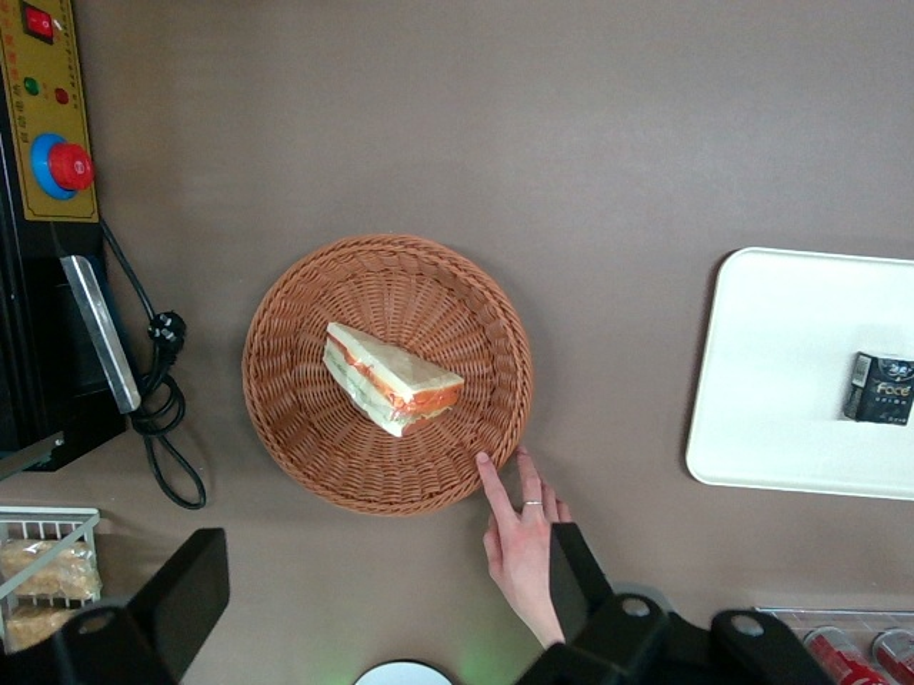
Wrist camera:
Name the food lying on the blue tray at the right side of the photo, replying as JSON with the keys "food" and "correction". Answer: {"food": null, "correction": "The tray at the right is white, not blue, and it holds a small black box rather than food."}
Can you tell how far the cream tray near (771, 371) is from the camera? No need to be exact. Spell it out. Answer: Sixty centimetres
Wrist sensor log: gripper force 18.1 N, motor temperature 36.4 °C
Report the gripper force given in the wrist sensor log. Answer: 18.1 N
How wide is the round reddish-brown wicker basket near (287, 414), so I know how far to open the claw? No need to be exact. Spell it out. Answer: Twenty-nine centimetres
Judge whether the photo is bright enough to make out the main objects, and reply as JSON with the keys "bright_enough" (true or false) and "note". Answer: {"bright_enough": true, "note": "The scene is evenly lit and the main objects are easy to make out."}
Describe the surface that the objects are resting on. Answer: A plain grey-brown surface
